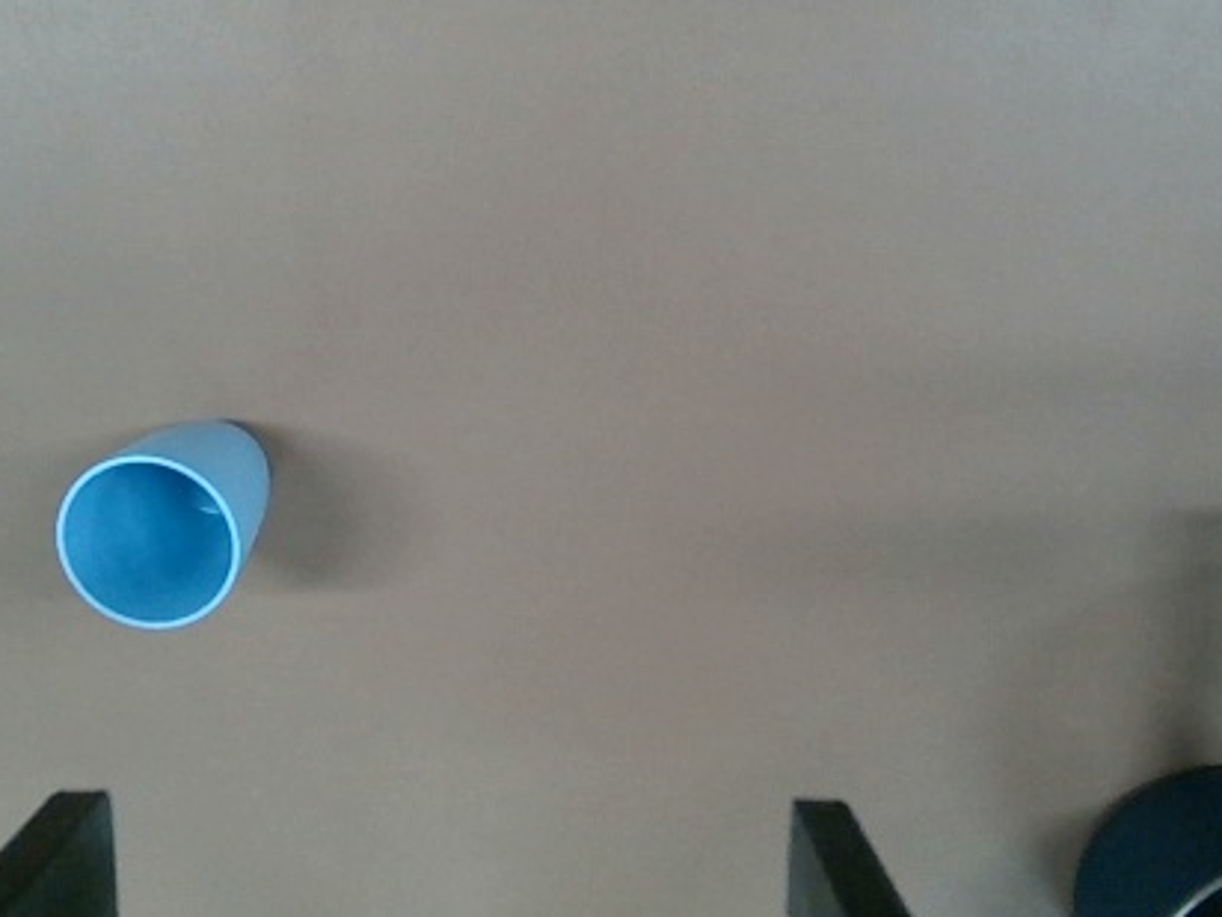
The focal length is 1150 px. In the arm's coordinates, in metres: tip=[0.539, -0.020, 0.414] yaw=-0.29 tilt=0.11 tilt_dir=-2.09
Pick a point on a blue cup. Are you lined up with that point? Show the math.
Blue cup: at (158, 523)
Going straight down, the gripper lands at: (527, 345)
Gap right in the image ≈ -0.179 m
Gap up in the image ≈ -0.079 m
Image right, in the arm's axes = (cos(yaw), sin(yaw)) = (cos(-0.29), sin(-0.29)) = (0.958, -0.286)
Image up, in the arm's axes = (-sin(yaw), cos(yaw)) = (0.286, 0.958)
Move = gap right × image right + gap up × image up = -0.179 × (0.958, -0.286) + (-0.079) × (0.286, 0.958) = (-0.194, -0.024) m
Target = tip + move = (0.539, -0.020) + (-0.194, -0.024) = (0.345, -0.044) m
Distance to move = √((-0.194)² + (-0.024)²) = 0.195 m
Lined up (within 0.02 m)? 0.195 ≥ 0.02, so no
